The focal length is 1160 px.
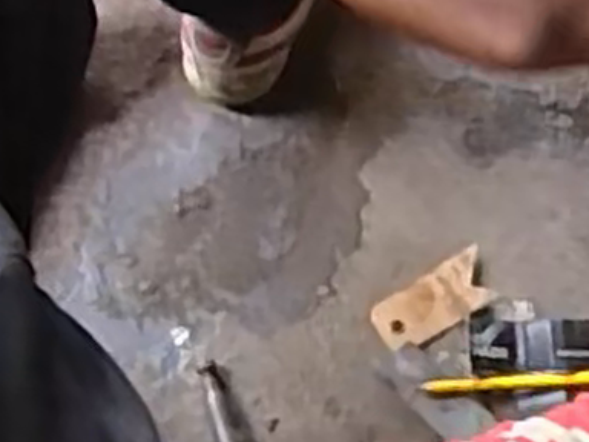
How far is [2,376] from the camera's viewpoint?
43.0 cm

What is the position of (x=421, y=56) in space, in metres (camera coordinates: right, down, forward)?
(0.102, -0.133, 0.926)

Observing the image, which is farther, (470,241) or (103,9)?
(103,9)

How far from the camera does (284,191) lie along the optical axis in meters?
0.90

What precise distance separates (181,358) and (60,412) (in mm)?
415

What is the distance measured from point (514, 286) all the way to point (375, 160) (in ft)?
0.48

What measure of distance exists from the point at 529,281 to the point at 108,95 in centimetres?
36.6

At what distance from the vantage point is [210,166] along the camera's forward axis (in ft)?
3.00

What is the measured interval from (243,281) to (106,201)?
127mm

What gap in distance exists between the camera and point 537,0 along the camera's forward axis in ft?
0.73

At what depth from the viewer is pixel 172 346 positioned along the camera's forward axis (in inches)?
33.60

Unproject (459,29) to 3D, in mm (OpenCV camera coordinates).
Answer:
(33, -38, 231)

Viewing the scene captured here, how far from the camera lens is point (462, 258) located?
0.86 meters

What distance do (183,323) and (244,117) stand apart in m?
0.18

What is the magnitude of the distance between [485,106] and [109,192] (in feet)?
1.00

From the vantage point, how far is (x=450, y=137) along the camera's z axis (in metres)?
0.91

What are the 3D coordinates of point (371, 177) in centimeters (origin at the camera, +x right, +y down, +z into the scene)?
(6.0, -3.4, 89.7)

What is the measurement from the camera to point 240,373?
85.1 cm

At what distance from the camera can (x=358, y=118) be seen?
3.014 ft
